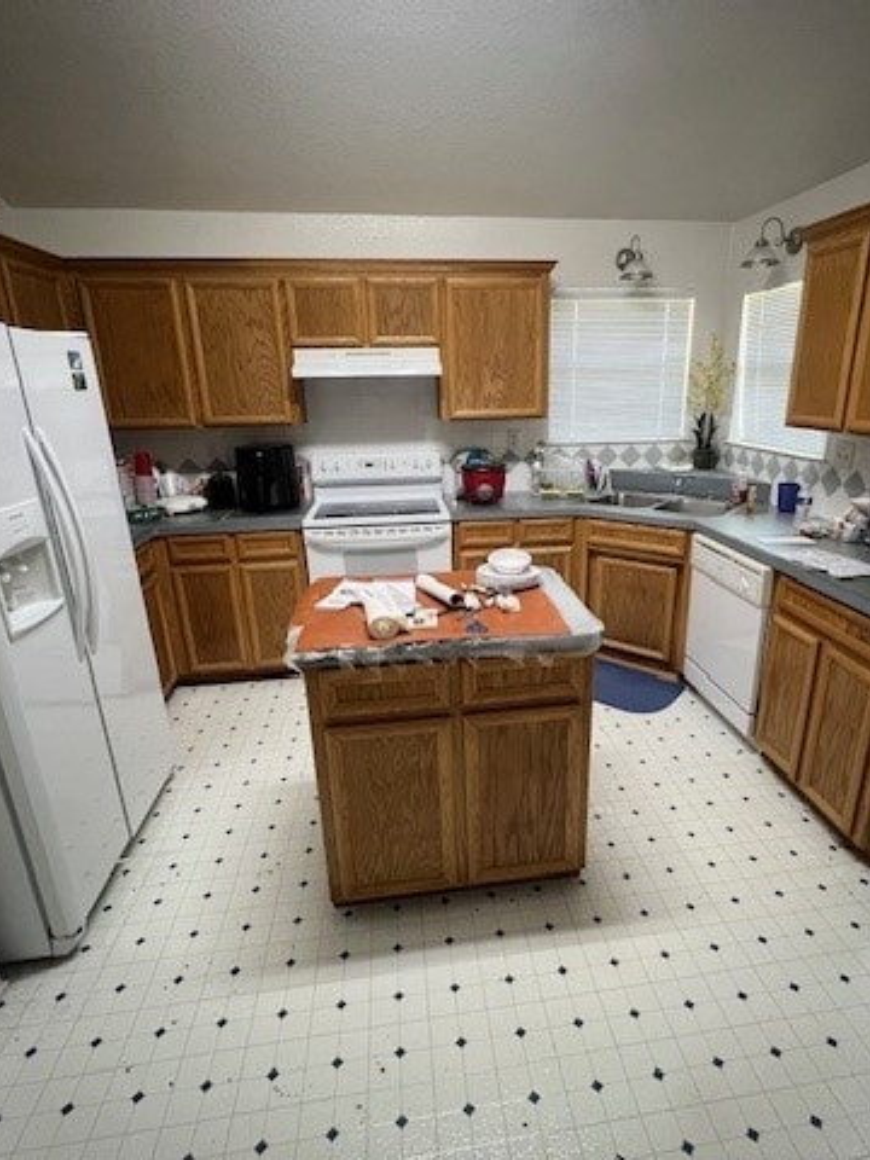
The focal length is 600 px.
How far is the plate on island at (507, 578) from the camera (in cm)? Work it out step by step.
Opposite edges: (475, 578), (540, 579)
True size ≈ 21.0 cm
Size in the image = sqrt((540 - 475)^2 + (579 - 578)^2) = 65 px
Depth = focal length * true size / size in the image = 600 * 21.0 / 65 = 193.8 cm
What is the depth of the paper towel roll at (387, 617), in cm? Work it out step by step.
Opposite edges: (380, 594), (380, 641)
True size ≈ 12.8 cm
Size in the image = 641 - 594 = 47 px
Depth = focal length * true size / size in the image = 600 * 12.8 / 47 = 163.4 cm
